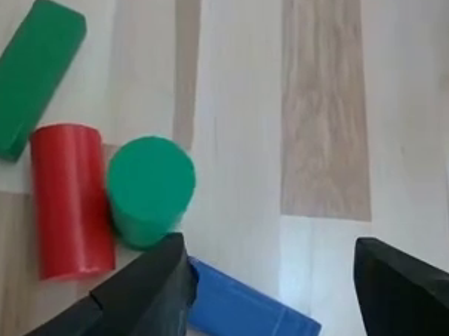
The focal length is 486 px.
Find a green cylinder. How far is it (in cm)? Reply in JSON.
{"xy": [149, 189], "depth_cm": 15.8}
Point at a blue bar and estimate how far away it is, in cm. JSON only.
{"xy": [252, 315], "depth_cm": 19.6}
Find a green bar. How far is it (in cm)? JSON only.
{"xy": [22, 79], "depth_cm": 20.9}
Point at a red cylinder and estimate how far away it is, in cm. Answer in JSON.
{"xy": [69, 197], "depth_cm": 18.4}
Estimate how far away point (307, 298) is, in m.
0.217
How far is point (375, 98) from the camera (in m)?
0.256
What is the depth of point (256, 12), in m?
0.258
